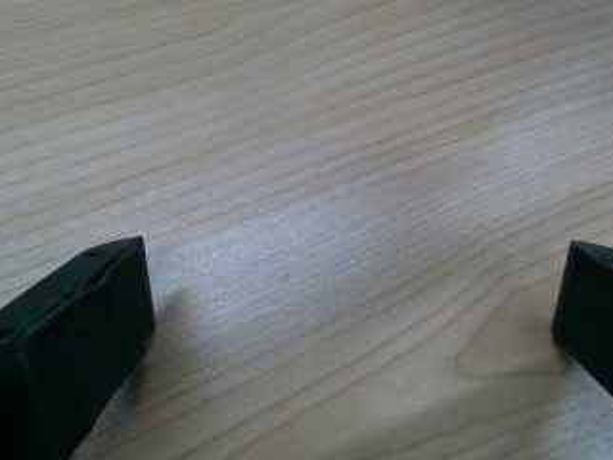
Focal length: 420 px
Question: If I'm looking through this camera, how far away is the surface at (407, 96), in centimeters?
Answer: 12.8 cm.

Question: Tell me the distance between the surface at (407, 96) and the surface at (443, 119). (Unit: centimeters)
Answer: 1.4 cm.

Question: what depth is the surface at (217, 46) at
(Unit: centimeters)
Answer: 13.8 cm.

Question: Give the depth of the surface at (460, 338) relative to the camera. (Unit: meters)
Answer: 0.096 m.

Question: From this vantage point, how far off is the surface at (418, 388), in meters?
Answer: 0.091 m.

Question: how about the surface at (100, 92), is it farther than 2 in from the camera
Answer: Yes.

